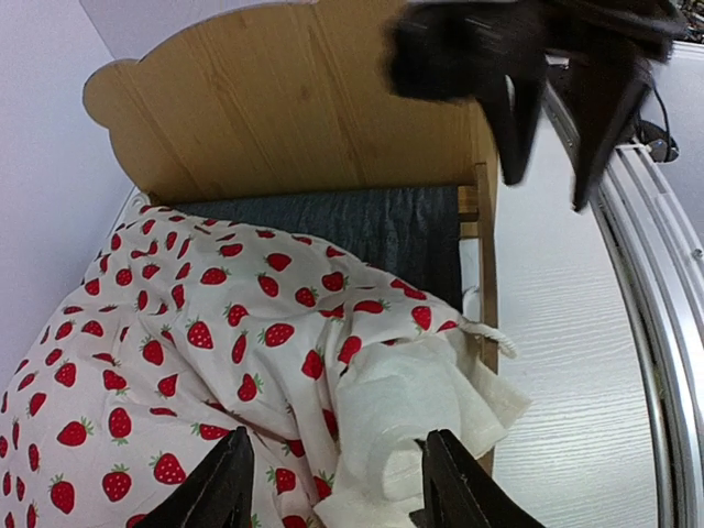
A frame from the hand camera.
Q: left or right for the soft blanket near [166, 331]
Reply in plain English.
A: Aligning the TCP with the soft blanket near [166, 331] requires a shift to the left.
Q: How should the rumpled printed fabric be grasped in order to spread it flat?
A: By an edge or corner
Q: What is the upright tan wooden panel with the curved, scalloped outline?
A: The end board of a bed
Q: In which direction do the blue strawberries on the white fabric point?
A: The strawberries on the fabric are red rather than blue, and they point in various directions.
